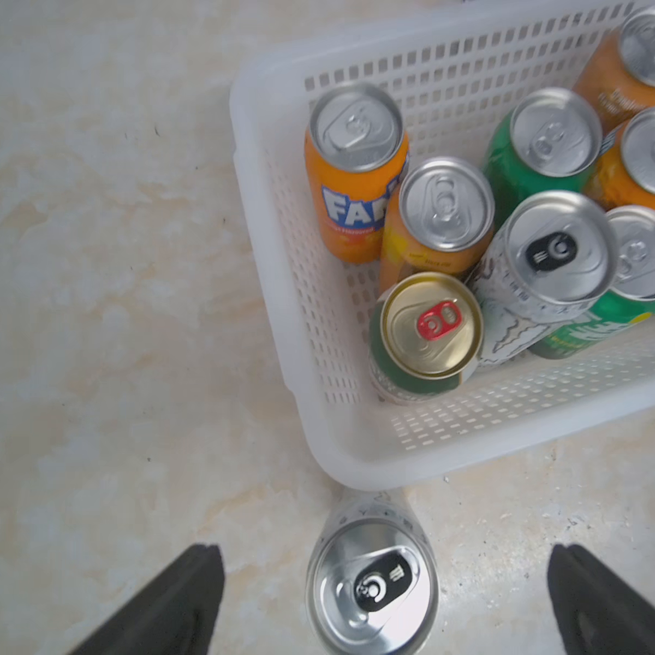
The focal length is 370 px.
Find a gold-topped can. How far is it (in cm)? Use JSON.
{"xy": [425, 323], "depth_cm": 19.0}
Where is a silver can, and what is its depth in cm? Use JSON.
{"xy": [370, 571], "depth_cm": 14.7}
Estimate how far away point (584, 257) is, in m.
0.169
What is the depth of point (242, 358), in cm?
30.1
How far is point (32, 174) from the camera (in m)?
0.322
